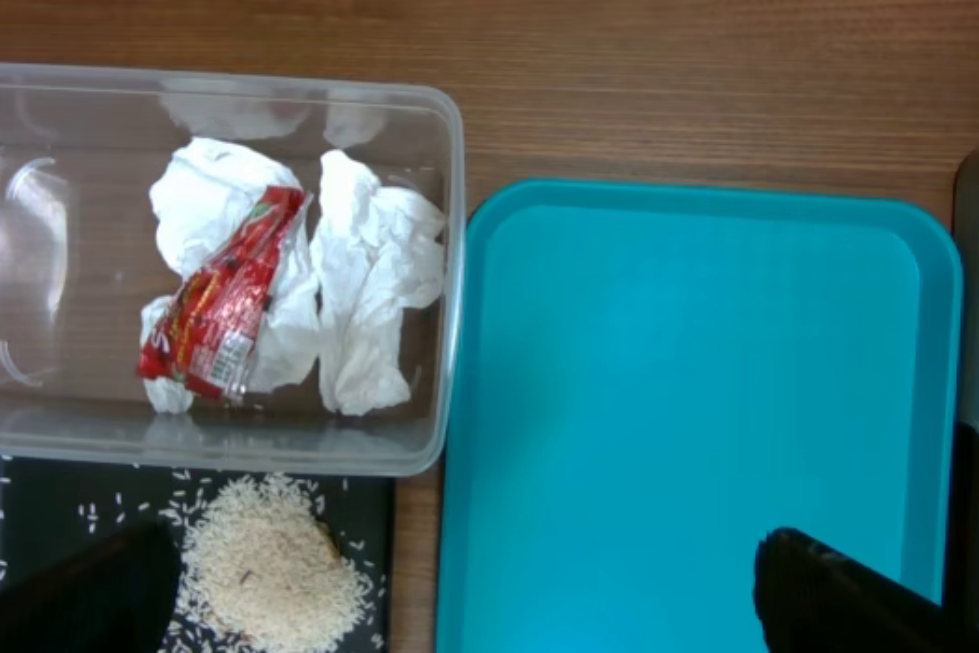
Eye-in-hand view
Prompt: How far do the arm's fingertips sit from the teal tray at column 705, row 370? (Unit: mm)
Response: Roughly 320 millimeters.

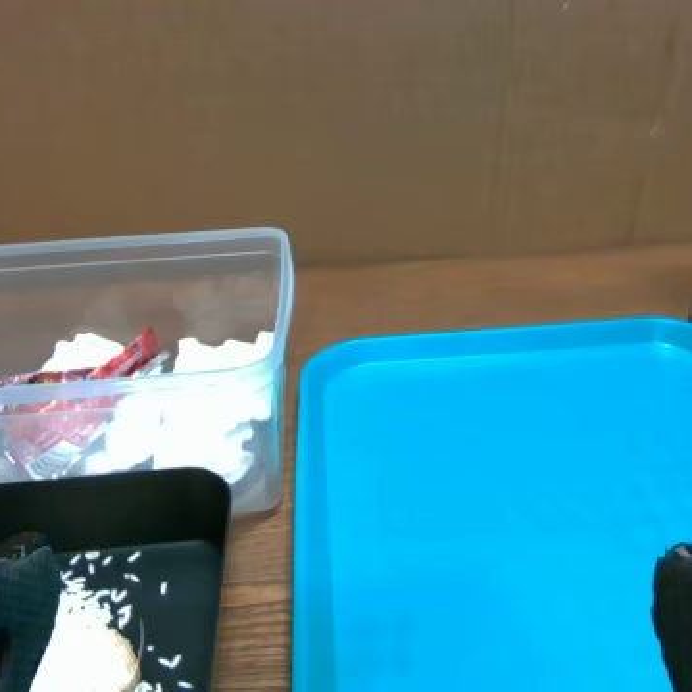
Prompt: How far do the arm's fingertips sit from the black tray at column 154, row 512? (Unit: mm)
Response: Roughly 233 millimeters.

